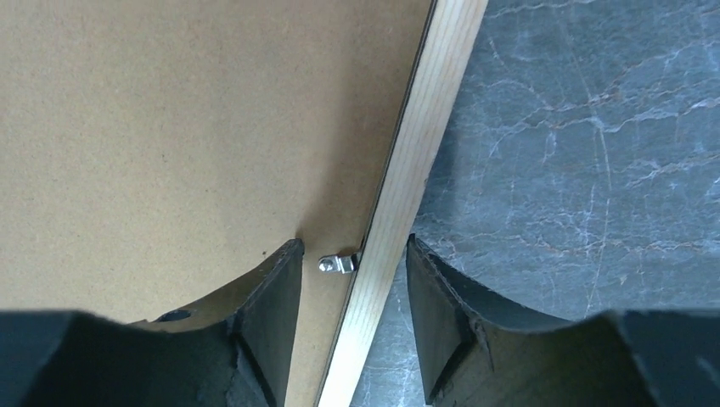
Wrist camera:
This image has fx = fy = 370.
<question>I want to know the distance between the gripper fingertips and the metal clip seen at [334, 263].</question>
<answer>14 millimeters</answer>
